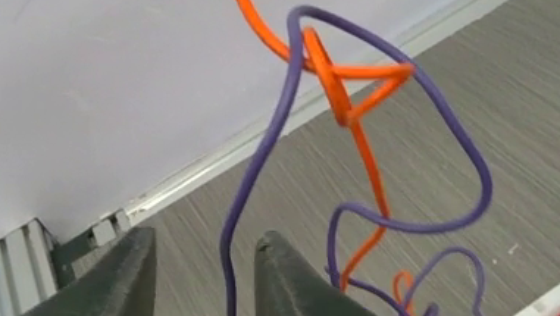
From this vantage point, how far off is the spot at (429, 150)?
=> around 59.5 centimeters
checking depth order, the spot at (66, 205) or the spot at (507, 172) nearer the camera?
=> the spot at (507, 172)
Please tell me the depth of the spot at (56, 172) as seen from the camera.
=> around 67.3 centimeters
Give me the range from the camera to the spot at (197, 250).
=> around 59.6 centimeters
How far is the spot at (410, 84) from the spot at (56, 172)?
=> around 38.5 centimeters
Looking at this photo, what's the depth of the spot at (22, 188)?
=> around 66.4 centimeters
If you stretched a string from the spot at (507, 172) straight to the spot at (429, 150), how long would it be?
=> around 7.1 centimeters
i need the depth for the spot at (410, 84)
=> around 66.1 centimeters
